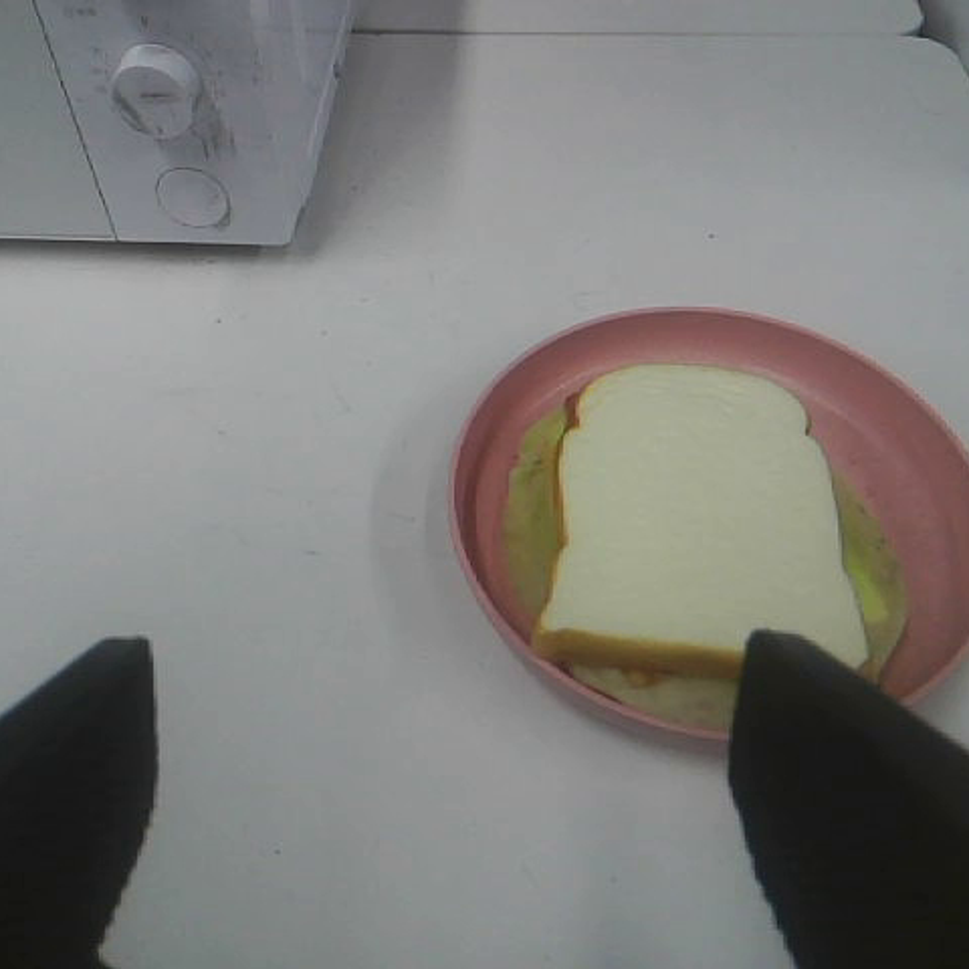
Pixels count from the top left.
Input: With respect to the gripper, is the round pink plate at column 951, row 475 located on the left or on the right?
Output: right
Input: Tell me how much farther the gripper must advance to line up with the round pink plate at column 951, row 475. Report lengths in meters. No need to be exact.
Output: 0.27 m
